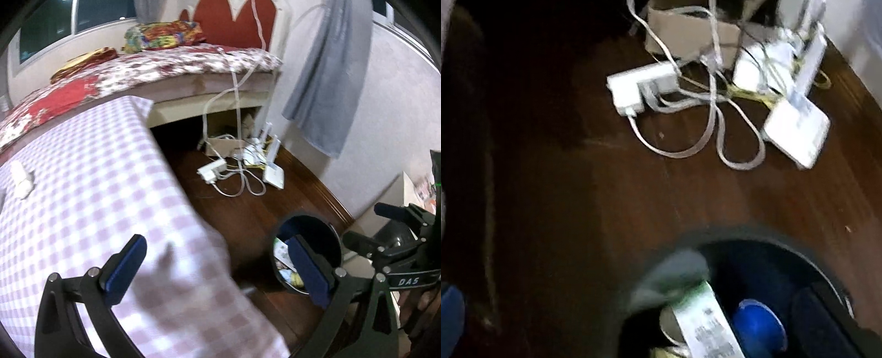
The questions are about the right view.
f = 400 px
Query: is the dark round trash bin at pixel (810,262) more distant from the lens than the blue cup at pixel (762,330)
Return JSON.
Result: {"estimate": false}
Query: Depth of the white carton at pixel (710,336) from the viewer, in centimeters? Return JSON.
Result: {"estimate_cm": 42.0}
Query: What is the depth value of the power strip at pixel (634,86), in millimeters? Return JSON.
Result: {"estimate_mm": 735}
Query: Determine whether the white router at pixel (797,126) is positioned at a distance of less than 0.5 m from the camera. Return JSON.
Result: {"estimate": false}
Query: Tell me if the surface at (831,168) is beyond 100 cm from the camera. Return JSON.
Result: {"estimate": false}
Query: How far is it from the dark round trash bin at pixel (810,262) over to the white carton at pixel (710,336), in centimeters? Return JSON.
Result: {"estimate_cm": 14.2}
